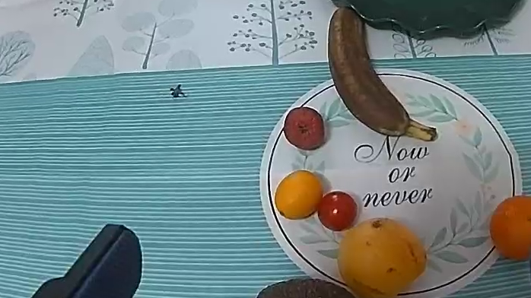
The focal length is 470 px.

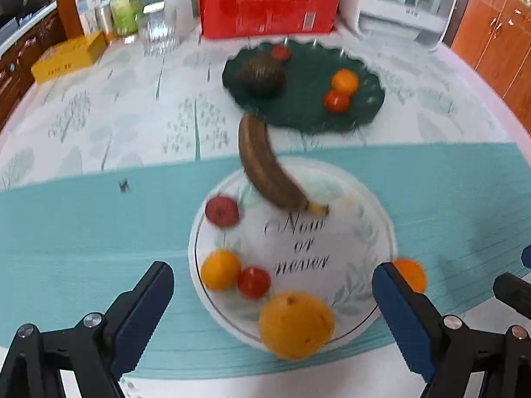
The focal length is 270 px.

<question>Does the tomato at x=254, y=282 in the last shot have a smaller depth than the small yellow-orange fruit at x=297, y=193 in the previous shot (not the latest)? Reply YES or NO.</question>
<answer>YES</answer>
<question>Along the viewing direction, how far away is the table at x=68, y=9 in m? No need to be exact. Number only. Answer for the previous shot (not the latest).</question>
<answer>0.48</answer>
